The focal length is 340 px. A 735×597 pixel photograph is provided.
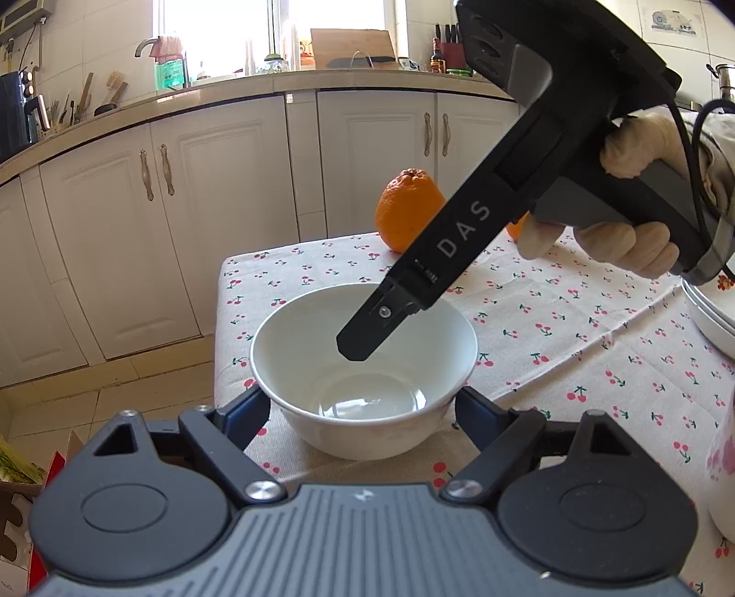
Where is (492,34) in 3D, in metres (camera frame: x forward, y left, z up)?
(0.103, -0.055, 0.117)

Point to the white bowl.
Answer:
(362, 367)

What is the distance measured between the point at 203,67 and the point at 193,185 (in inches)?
27.69

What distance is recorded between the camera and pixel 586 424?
0.078 meters

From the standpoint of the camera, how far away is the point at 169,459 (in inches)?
3.19

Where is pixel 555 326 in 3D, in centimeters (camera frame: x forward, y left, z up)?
(25.2, -15.8, -1.4)

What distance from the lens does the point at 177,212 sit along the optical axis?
0.809 metres

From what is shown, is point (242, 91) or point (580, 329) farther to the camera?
point (242, 91)

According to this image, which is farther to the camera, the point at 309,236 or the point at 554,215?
the point at 309,236

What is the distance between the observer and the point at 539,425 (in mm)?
85

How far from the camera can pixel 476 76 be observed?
1.157 m

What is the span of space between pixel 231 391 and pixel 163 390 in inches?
38.15

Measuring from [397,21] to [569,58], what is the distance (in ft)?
5.472

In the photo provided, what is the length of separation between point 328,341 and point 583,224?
5.78 inches

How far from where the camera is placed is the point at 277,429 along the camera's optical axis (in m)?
0.176

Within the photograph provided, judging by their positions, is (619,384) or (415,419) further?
(619,384)

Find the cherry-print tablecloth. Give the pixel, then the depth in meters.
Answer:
(573, 321), 0.255 meters

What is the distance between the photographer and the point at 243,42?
3.099 ft

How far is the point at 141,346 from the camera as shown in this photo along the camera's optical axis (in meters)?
0.945
